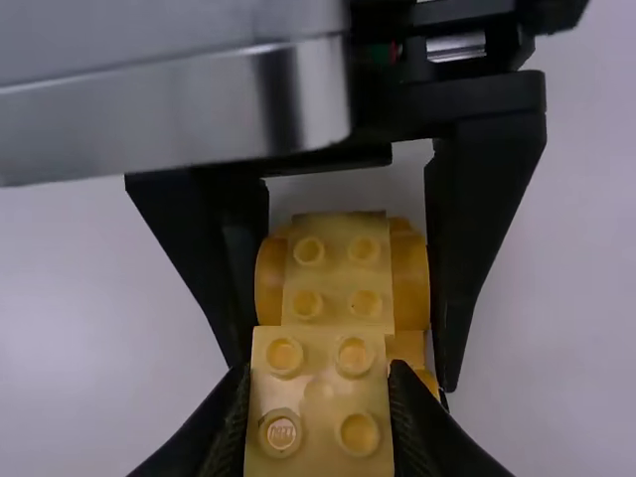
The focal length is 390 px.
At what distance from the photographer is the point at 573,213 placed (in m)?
0.15

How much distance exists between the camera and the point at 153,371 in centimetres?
14.7

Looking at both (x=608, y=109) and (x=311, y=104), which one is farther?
(x=608, y=109)

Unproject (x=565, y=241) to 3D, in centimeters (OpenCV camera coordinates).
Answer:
(9.5, 0.0, 14.9)

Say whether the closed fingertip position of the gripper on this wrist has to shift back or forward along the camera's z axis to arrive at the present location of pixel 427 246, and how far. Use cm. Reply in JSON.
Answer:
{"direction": "forward", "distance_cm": 2.9}

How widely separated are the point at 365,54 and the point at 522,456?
125mm

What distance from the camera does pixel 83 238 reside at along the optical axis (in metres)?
0.18

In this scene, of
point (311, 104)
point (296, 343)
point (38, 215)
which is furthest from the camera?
point (38, 215)

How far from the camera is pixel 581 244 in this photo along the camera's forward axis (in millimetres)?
147

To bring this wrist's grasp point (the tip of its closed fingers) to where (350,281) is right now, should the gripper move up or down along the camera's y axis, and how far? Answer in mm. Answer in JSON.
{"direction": "up", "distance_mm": 24}

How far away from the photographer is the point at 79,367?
0.499ft

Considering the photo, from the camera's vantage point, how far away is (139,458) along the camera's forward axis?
134 millimetres

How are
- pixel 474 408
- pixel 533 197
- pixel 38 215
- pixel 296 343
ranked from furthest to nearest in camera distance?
pixel 38 215 → pixel 533 197 → pixel 474 408 → pixel 296 343

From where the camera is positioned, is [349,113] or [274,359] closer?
[349,113]

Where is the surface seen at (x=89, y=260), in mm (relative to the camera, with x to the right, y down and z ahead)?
(-103, 8, 174)

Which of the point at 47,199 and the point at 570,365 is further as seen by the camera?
the point at 47,199

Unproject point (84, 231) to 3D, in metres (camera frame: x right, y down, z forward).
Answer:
(-0.110, -0.006, 0.182)

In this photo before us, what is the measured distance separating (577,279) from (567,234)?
0.02 m

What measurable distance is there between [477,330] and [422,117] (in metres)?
0.09

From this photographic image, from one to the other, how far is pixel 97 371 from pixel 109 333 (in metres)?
0.01

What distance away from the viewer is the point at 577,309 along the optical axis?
137mm

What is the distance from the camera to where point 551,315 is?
0.451 feet

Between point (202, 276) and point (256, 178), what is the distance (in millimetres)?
44

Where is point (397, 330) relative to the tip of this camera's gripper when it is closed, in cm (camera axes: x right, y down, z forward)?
(2.3, -0.9, 2.2)

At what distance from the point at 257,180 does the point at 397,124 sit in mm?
65

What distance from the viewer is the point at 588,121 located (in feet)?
0.57

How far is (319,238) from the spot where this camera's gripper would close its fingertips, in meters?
0.04
